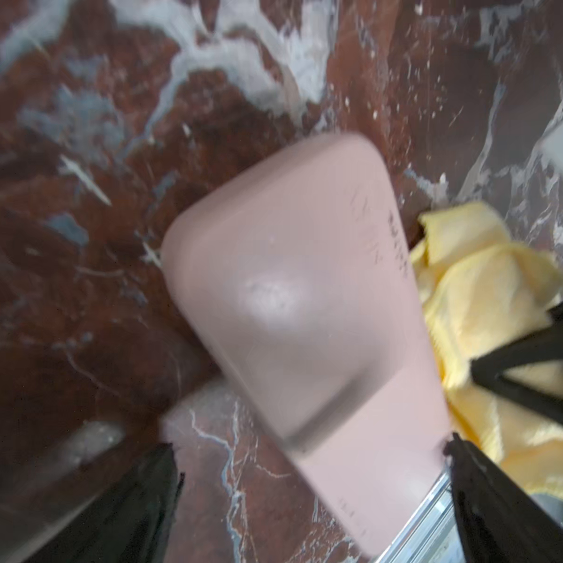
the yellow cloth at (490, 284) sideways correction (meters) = right: 0.086
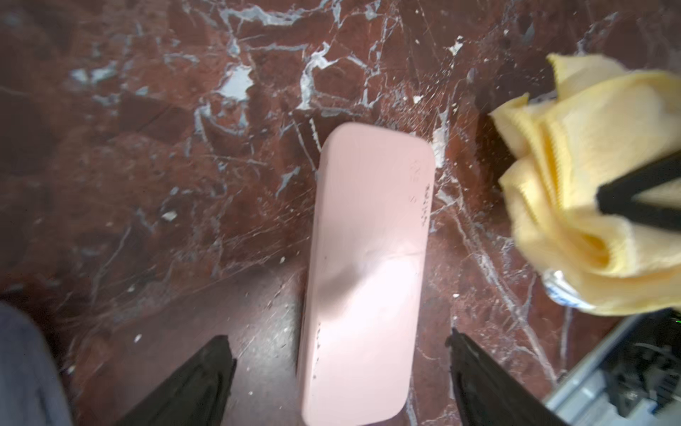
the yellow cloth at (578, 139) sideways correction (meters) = right: 0.134
